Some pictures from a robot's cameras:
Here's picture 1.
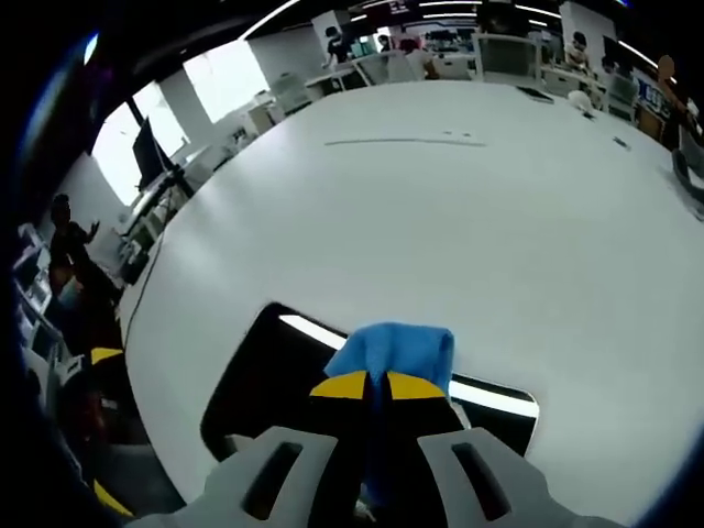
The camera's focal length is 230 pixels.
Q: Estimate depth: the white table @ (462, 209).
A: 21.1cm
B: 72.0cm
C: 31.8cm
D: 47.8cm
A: A
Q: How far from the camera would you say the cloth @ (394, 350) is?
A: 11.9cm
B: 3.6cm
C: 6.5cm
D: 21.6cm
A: A
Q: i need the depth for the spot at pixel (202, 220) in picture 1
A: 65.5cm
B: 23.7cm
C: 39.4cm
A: C
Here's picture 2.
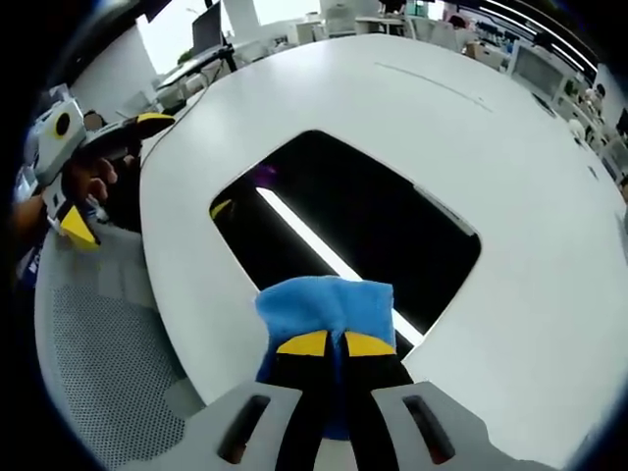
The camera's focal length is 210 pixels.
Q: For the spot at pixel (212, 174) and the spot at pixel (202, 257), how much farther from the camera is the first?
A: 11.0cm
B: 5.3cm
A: B
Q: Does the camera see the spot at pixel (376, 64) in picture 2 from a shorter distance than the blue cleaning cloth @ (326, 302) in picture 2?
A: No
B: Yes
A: A
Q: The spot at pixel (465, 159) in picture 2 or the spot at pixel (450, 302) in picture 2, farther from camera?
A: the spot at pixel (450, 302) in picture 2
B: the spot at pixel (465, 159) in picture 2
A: B
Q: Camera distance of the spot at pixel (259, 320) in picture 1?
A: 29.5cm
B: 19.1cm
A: B
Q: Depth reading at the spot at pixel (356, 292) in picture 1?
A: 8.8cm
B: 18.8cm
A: B
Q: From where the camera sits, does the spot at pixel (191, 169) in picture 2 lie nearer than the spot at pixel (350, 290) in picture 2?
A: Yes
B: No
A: B
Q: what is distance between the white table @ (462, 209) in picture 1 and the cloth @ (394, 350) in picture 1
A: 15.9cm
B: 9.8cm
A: A
